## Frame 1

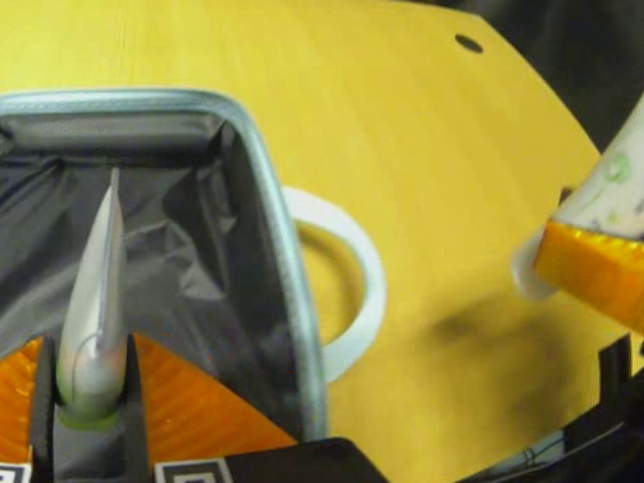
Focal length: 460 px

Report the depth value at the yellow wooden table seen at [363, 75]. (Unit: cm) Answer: 53.9
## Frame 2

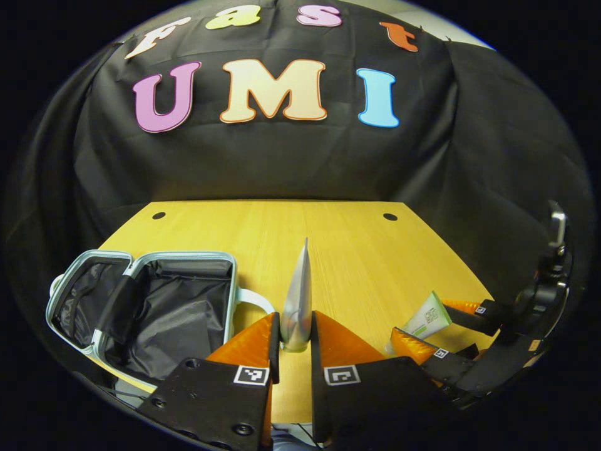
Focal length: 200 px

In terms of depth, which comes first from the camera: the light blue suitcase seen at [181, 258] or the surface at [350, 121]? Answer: light blue suitcase seen at [181, 258]
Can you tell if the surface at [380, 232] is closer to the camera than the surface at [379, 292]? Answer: Nope.
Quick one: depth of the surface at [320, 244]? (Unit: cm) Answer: 52.1
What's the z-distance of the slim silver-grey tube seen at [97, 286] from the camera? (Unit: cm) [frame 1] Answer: 10.1
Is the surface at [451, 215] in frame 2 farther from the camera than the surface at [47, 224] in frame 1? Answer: Yep.
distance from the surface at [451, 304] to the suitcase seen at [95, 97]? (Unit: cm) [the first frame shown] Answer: 34.9
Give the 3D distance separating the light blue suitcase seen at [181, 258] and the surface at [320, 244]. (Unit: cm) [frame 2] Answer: 34.1
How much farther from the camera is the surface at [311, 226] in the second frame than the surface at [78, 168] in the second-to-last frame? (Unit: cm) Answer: 29.7
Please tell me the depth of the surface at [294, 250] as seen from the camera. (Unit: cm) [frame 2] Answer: 48.9
